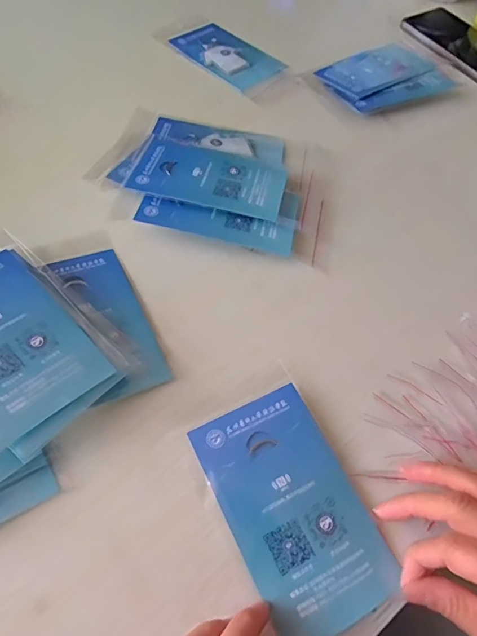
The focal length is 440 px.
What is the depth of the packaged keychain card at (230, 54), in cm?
54.9
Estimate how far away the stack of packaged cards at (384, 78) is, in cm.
52.2
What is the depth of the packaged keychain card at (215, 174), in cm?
40.3
